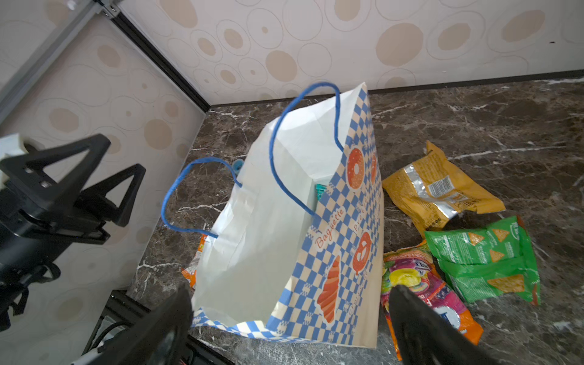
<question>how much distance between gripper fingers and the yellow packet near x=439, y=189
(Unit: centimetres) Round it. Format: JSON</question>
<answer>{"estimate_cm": 42}</answer>
